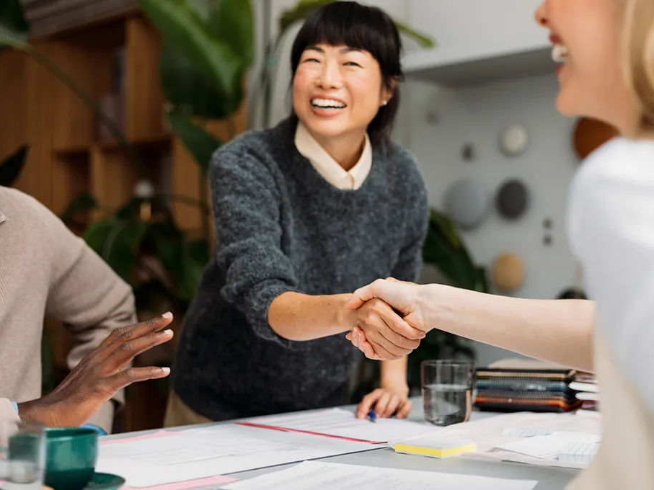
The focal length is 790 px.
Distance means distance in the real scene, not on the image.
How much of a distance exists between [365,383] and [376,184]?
1275mm

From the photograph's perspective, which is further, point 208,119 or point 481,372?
point 208,119

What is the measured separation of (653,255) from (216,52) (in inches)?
93.4

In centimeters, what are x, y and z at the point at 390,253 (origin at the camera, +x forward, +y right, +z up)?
(175, 14, -2)

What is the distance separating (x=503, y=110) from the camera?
2.79 meters

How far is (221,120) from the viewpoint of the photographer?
304 cm

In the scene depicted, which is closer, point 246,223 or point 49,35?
point 246,223

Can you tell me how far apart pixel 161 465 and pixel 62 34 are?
370 centimetres

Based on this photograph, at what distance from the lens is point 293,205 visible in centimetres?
166

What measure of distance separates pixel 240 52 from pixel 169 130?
97cm

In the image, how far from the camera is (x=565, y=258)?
263cm

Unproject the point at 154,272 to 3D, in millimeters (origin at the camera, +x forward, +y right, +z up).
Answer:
(3056, -666, -104)

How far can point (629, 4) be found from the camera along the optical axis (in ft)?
2.16

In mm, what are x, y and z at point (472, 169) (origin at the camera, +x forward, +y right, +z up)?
(2869, 526, 272)

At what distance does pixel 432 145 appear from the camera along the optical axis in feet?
9.78

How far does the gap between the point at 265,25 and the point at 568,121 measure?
4.36 ft

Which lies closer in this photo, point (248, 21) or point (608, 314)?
point (608, 314)

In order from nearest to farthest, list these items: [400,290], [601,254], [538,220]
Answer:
[601,254]
[400,290]
[538,220]

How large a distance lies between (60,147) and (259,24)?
1567mm

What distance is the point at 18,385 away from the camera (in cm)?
152

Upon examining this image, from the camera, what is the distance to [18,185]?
14.6ft

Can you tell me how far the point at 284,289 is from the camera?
1.42 metres

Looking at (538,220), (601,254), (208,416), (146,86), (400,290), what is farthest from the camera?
(146,86)
